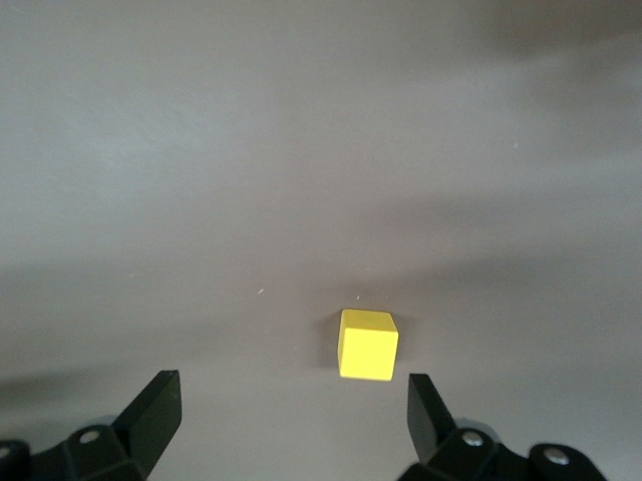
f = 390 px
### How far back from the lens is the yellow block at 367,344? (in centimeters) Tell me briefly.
Estimated at 35.6cm.

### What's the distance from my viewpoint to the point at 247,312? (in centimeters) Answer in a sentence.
That's 39.8cm.

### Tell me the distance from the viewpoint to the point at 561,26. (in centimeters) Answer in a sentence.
It's 34.5cm away.

